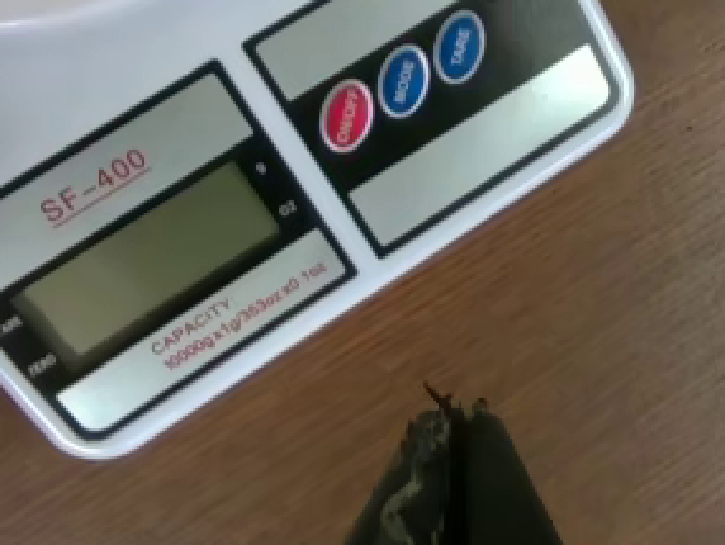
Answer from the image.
1. Which edge of the photo, left or right, is the display nearer to?
Left.
2. Suppose the image is mirrored across its vertical midline. Is the display then right or left of centre?
Right.
